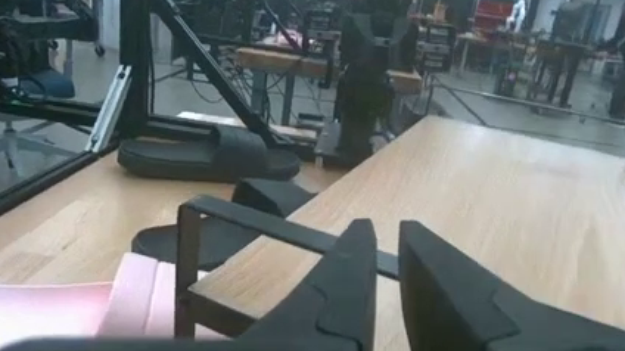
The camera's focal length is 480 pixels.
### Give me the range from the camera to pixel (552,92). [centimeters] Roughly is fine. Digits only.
396

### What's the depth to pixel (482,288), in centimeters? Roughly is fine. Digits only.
7

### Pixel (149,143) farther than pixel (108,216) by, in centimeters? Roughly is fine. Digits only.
14

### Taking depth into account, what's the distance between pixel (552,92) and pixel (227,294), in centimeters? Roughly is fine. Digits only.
438

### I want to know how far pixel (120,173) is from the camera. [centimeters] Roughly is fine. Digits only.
63

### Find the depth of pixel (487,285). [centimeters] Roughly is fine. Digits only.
7

